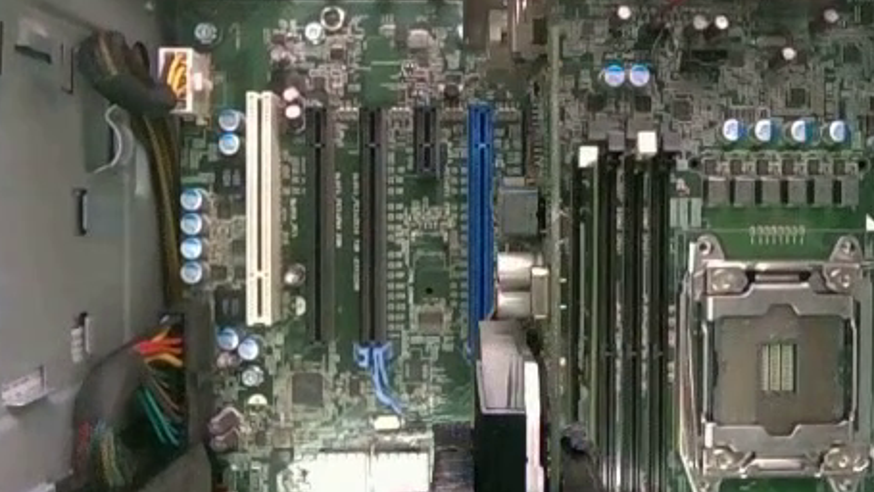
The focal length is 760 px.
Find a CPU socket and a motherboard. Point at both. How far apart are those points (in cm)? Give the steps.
CPU socket: at (775, 344), depth: about 29.2 cm
Motherboard: at (740, 168), depth: about 29.3 cm
Difference across the image: about 7.0 cm
Depth difference = 29.3 - 29.2 = 0.1 cm
Straight-line distance = sqrt(difference across the image^2 + depth difference^2) = sqrt(7.0^2 + 0.1^2) = 7.0 cm
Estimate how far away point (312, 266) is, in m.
0.29
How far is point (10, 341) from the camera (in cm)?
19.6
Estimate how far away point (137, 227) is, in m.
0.27
